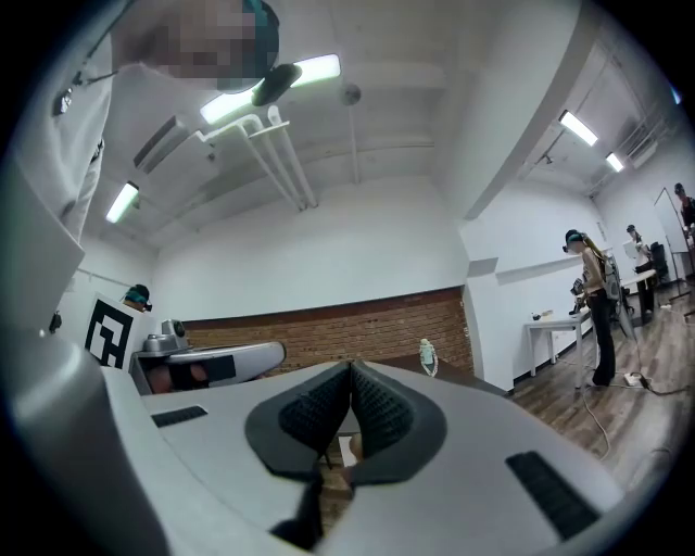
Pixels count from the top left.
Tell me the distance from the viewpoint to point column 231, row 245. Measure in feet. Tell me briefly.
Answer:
It's about 7.3 ft away.
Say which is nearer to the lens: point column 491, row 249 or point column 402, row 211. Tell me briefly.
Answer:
Point column 491, row 249 is closer to the camera.
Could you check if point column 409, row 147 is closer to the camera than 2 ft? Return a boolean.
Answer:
False
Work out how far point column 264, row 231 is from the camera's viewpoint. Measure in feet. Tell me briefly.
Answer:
It's roughly 7.3 ft from the lens.
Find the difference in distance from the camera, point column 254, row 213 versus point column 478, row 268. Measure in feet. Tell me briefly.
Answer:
Point column 254, row 213 sits 2.4 ft further back.
